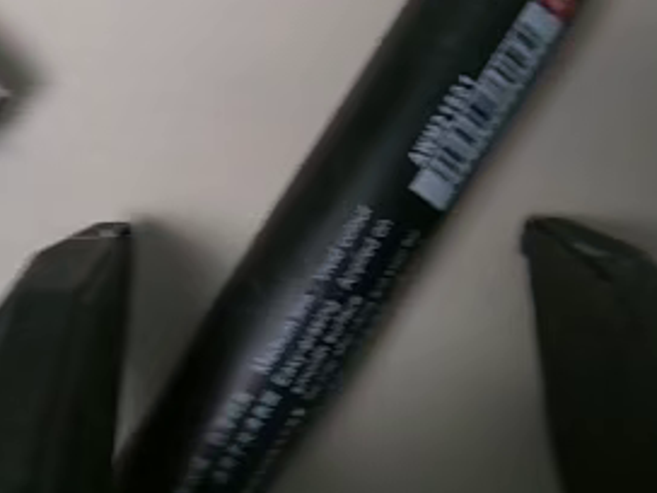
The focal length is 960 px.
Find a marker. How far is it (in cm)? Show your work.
Position in the image: (363, 225)
Edges: (279, 203), (405, 283)
Size in pixels = √((405 - 279)² + (283 - 203)²) = 149 px
True size ≈ 1.7 cm
Depth = focal length · true size / size in pixels = 960 · 1.7 / 149 = 11.0 cm
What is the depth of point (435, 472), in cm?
12.0
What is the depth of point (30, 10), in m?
0.12
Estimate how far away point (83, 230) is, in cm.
11.8
